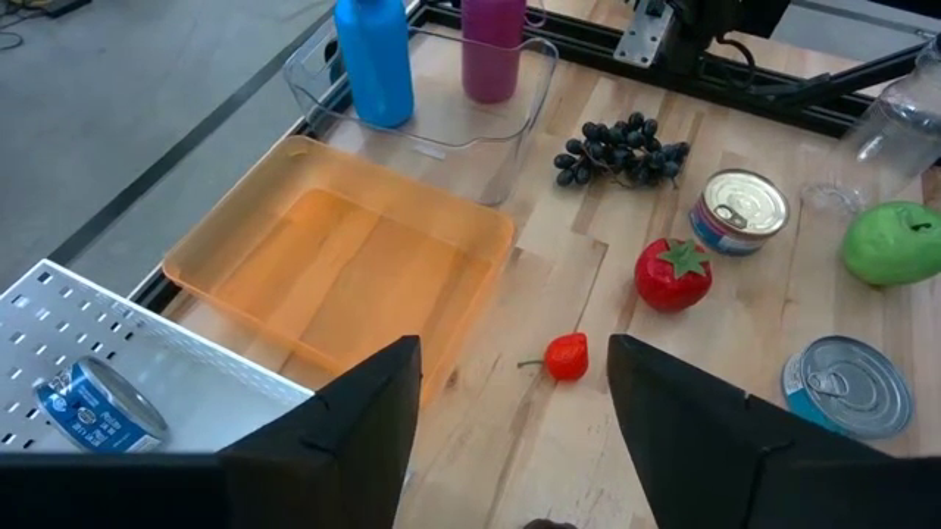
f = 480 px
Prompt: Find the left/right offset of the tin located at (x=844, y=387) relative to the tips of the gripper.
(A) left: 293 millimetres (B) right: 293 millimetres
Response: (B)

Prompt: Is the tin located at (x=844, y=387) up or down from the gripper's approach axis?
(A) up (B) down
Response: (B)

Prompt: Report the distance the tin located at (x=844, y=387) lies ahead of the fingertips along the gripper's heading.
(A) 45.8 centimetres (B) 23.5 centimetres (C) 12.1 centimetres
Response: (B)

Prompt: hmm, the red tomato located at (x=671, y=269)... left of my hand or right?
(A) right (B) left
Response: (A)

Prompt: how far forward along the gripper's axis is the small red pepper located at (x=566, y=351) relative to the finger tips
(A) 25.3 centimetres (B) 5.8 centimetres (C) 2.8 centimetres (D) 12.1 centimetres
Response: (A)

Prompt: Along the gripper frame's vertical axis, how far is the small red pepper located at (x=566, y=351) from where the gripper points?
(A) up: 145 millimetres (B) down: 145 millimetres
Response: (B)

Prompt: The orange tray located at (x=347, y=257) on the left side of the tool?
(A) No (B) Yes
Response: (B)

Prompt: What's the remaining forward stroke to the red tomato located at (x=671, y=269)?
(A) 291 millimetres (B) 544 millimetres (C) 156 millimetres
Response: (A)

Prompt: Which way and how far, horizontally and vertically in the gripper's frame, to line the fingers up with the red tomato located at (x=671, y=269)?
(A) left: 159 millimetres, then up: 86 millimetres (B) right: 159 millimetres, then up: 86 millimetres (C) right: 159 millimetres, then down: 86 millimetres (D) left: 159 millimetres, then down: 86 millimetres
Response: (C)

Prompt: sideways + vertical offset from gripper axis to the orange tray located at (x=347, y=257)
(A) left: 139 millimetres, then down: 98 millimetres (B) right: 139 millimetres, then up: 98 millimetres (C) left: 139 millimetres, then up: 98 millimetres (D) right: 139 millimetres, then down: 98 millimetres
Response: (A)

